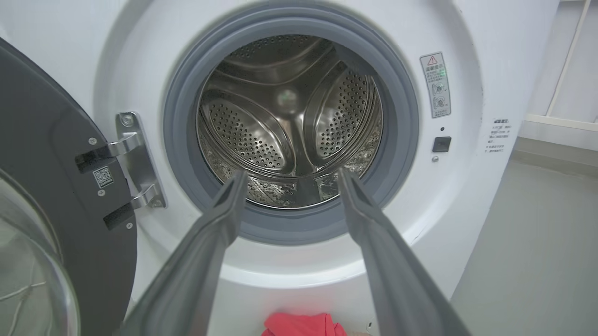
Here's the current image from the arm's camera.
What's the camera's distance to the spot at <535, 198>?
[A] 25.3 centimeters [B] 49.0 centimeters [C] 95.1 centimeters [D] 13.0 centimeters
C
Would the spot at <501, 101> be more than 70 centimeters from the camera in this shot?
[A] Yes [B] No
B
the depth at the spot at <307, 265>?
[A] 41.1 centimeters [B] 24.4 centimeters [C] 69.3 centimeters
A
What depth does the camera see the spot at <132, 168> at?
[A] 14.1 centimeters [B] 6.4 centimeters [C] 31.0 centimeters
C
